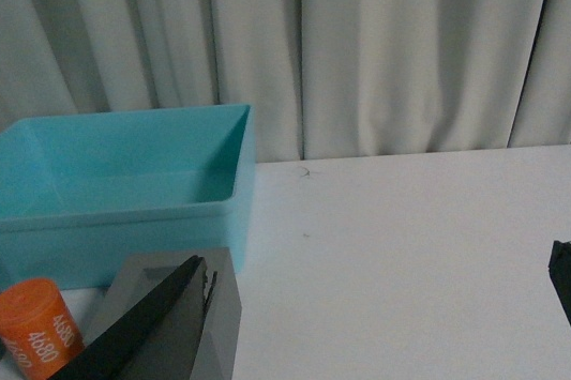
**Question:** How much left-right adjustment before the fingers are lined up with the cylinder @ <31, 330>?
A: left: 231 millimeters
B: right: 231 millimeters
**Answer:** A

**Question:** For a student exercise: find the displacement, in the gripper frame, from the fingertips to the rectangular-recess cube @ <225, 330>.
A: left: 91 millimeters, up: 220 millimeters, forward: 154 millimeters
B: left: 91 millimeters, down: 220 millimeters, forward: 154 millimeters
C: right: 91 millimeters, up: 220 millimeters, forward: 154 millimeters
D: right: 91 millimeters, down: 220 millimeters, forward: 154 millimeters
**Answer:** B

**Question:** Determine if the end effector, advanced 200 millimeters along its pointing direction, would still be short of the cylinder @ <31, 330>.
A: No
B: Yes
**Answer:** A

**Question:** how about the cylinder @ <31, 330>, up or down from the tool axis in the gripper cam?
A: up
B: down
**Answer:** B

